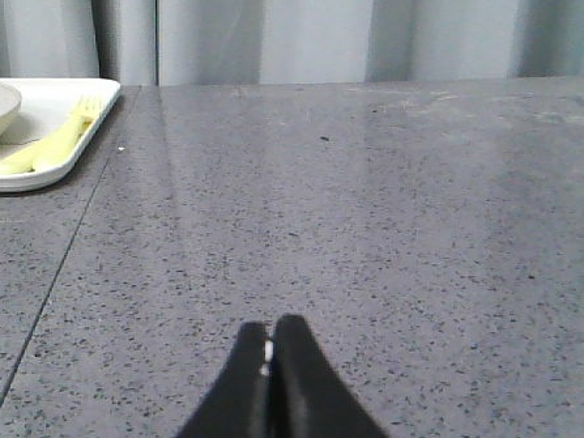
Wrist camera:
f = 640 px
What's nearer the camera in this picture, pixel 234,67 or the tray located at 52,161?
tray located at 52,161

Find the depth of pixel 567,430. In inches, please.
9.3

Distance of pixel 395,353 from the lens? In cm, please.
27.4

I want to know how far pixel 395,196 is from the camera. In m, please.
0.424

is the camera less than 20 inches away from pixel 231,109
No

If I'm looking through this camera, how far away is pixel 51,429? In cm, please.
23.1

